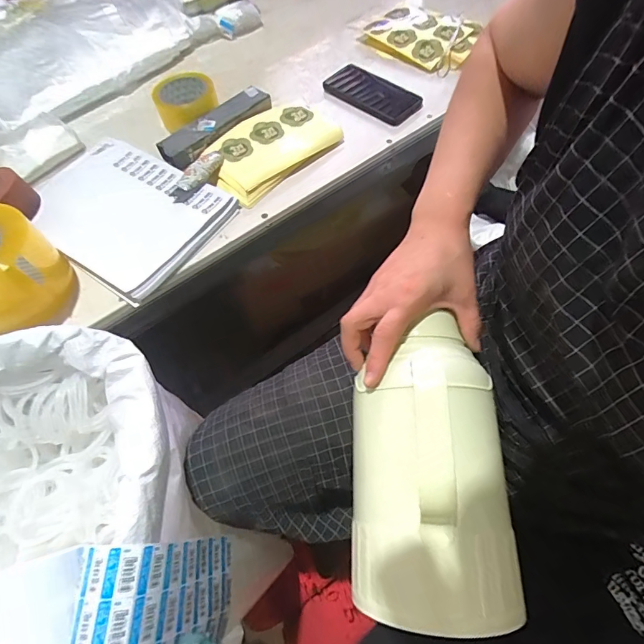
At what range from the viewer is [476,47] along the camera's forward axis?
399 millimetres

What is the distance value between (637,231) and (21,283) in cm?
58.9

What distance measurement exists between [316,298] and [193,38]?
619mm

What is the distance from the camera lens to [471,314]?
1.220ft

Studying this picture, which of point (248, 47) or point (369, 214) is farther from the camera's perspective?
point (369, 214)

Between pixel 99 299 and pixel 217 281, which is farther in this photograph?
pixel 217 281

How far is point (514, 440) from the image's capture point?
14.98 inches

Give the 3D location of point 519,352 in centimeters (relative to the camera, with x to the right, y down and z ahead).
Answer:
(17.9, 2.8, 36.1)

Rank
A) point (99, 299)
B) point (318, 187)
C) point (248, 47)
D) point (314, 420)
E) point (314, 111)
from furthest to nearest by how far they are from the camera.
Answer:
point (248, 47), point (314, 111), point (318, 187), point (99, 299), point (314, 420)

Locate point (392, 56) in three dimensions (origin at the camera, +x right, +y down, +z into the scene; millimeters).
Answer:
(131, -492, 737)

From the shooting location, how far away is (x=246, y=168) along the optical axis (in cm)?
60.7

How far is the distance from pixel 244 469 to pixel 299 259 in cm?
60.1

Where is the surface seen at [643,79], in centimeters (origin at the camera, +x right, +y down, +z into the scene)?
(16.4, -12.3, 20.2)

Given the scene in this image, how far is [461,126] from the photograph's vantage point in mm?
379

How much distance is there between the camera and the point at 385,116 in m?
0.664

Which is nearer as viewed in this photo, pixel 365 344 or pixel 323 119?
pixel 365 344

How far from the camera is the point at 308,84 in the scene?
2.361ft

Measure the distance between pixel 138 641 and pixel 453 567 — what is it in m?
0.253

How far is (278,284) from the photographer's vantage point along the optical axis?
37.72 inches

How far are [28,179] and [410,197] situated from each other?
31.17 inches

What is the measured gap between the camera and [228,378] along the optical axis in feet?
3.435

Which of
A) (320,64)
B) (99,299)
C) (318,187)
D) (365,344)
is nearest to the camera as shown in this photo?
(365,344)

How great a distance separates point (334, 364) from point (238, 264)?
0.246m
